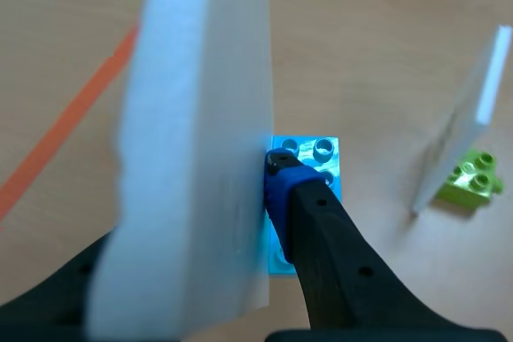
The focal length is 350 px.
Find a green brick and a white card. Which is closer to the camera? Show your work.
Green brick: at (470, 187), depth: about 20.7 cm
White card: at (471, 113), depth: about 15.0 cm
Comparison: 15.0 < 20.7
Closer to the camera: white card
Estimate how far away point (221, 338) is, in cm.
19.6
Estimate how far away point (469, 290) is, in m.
0.197
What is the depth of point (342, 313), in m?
0.063
